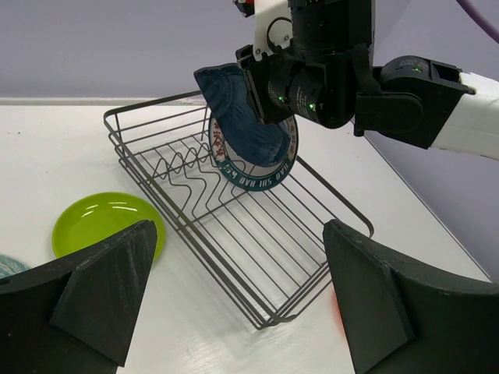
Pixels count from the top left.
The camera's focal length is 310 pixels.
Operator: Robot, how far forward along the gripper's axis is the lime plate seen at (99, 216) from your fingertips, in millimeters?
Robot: 181
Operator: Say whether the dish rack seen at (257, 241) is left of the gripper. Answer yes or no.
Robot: No.
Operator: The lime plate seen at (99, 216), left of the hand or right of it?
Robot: left
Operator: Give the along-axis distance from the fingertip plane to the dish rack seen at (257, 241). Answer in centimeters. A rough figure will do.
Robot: 19
